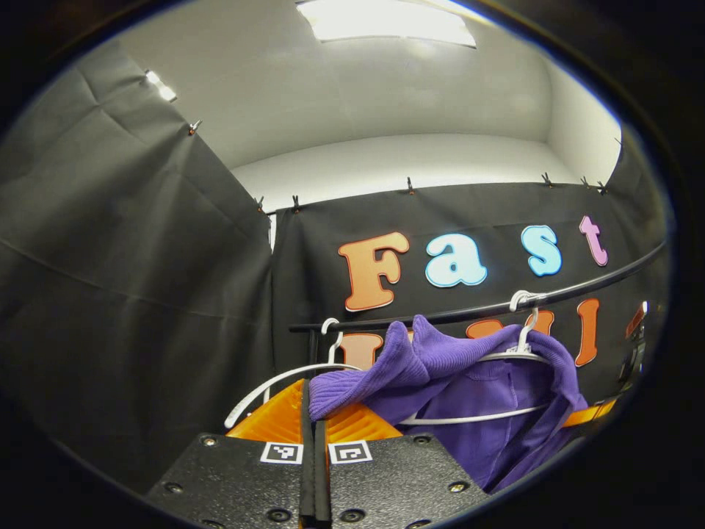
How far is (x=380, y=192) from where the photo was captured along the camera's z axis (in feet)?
3.287

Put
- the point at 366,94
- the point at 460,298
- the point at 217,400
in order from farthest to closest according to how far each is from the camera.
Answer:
the point at 366,94, the point at 460,298, the point at 217,400

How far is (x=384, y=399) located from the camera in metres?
0.128

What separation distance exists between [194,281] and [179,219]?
0.617 ft

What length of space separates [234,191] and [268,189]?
1.561 meters

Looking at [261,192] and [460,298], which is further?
[261,192]

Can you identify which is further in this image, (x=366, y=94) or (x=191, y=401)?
(x=366, y=94)

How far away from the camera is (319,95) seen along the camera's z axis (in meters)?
1.616

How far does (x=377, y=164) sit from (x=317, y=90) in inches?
39.76

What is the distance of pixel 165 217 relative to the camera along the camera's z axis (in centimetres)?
41.3

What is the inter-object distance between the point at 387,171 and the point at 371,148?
0.460 m

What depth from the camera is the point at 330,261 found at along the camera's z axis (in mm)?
868

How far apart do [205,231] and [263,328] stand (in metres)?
0.418

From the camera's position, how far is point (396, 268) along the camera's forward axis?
79.8cm

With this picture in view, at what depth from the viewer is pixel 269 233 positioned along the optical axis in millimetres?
990

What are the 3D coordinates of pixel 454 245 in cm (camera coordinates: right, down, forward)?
(36.9, -7.6, 78.9)

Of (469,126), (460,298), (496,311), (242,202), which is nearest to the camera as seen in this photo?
(496,311)

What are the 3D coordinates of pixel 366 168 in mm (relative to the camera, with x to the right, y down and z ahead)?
(162, -1057, 2124)

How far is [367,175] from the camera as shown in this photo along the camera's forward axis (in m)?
2.080

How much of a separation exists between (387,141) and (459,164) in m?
0.841

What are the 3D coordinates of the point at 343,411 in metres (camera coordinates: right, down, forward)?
(-0.001, 0.084, 0.098)

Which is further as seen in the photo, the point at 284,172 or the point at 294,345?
the point at 284,172

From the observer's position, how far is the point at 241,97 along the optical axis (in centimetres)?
142.2
